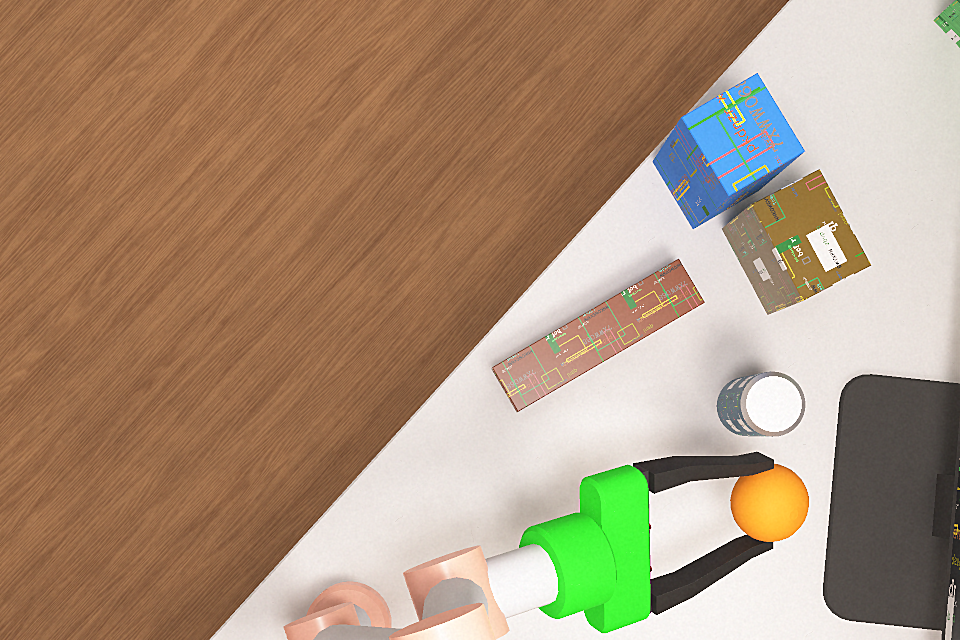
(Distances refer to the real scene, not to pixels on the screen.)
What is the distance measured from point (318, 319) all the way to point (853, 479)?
0.942 m

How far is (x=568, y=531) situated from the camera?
3.559 ft

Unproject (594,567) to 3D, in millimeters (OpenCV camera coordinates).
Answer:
(80, 173, 1077)

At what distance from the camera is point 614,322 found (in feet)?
4.424

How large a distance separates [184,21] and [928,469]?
4.103 feet

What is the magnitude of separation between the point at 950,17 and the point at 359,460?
3.419ft

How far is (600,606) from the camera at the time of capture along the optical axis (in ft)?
3.674

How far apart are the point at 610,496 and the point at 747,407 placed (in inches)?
8.27

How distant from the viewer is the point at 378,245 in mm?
2125

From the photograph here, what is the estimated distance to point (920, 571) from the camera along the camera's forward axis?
1.364 metres

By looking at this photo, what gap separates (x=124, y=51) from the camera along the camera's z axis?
2.144 metres

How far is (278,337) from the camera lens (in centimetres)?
211.6

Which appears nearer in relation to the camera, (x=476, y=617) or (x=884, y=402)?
(x=476, y=617)

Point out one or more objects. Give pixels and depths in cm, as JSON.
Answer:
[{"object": "can", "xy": [761, 405], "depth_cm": 125.1}]

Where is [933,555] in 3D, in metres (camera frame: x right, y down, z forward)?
(0.402, 0.209, 1.365)

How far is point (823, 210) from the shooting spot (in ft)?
4.077

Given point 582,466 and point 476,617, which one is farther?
point 582,466

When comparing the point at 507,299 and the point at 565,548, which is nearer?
the point at 565,548
